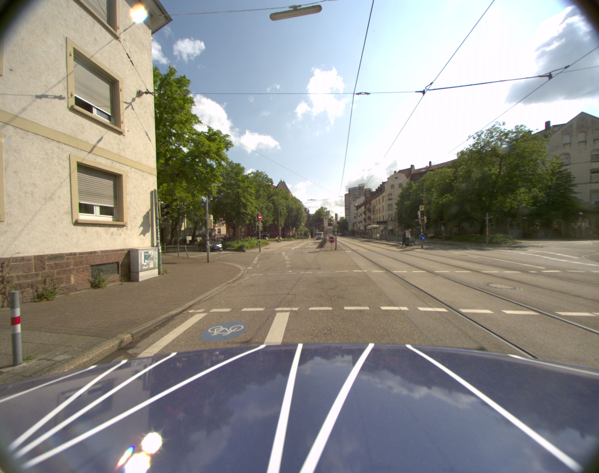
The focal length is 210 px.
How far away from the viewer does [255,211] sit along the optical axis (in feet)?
94.1

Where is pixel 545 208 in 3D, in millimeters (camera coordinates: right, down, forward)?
(37894, -4722, 32497)

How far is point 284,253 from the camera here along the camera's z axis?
64.4ft

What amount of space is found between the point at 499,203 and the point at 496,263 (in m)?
18.0

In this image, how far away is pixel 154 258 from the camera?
25.1 feet

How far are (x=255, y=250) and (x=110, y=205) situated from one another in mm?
17212

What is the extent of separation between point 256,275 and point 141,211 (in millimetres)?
4928

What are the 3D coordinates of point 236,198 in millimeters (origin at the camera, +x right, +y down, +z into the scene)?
(-9969, -6290, 32781)

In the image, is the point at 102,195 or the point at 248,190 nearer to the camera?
the point at 102,195

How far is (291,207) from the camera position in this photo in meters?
54.2

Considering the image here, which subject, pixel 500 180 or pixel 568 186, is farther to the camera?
pixel 568 186

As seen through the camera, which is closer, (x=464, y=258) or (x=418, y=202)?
(x=464, y=258)

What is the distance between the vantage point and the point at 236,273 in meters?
10.1

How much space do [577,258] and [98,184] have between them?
72.4 feet

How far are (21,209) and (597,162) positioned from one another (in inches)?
2508

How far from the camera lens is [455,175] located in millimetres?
27664

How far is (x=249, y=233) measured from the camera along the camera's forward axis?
65.3m

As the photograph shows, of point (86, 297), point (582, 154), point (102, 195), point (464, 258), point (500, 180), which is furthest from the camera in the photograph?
point (582, 154)

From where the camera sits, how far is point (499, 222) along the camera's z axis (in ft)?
140

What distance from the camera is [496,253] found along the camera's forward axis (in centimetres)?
1407

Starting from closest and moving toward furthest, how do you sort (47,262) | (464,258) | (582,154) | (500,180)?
(47,262) < (464,258) < (500,180) < (582,154)

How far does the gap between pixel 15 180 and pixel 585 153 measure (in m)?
63.2

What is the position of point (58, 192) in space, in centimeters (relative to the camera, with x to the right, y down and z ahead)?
(-604, -116, 525)
